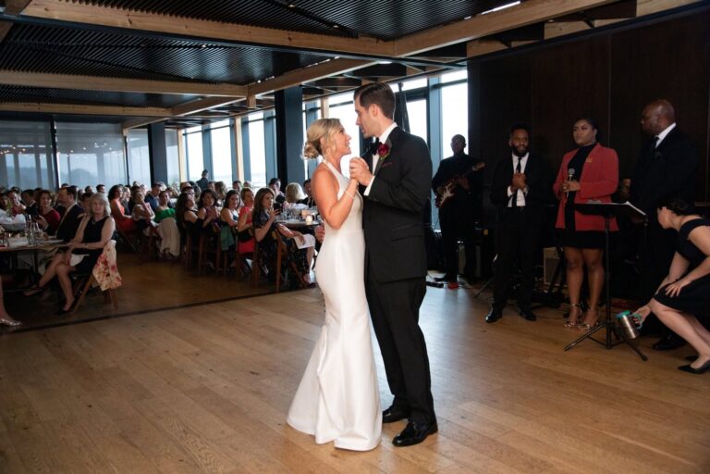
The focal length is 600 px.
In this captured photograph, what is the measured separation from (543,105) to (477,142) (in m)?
1.08

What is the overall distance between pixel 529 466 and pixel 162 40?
6319 mm

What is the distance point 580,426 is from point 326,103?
11202mm

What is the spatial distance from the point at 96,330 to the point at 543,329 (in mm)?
4173

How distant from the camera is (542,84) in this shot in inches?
280

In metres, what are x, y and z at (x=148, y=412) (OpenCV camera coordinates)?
(-1.27, 1.08, 3.71)

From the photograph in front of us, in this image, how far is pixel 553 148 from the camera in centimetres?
705

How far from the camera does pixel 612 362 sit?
441 centimetres

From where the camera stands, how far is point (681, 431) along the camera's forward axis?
322cm

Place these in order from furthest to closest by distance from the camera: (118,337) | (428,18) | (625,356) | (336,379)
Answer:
1. (428,18)
2. (118,337)
3. (625,356)
4. (336,379)

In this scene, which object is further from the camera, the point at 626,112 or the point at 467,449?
the point at 626,112

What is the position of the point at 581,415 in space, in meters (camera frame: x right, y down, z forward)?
(1.31, 1.03, 3.49)

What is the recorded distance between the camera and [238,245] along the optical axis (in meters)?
8.19

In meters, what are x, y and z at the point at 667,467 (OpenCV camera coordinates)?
(1.47, 1.08, 2.84)

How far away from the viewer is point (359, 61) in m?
8.40

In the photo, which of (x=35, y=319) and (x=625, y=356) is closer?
(x=625, y=356)

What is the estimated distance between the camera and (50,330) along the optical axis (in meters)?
5.83

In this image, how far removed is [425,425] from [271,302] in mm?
3903

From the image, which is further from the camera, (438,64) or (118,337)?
(438,64)

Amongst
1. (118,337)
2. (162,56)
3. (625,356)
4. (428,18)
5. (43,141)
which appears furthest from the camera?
(43,141)

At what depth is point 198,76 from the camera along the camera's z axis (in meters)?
9.96

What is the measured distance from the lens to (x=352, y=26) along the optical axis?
6758 mm

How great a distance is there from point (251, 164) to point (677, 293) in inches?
564
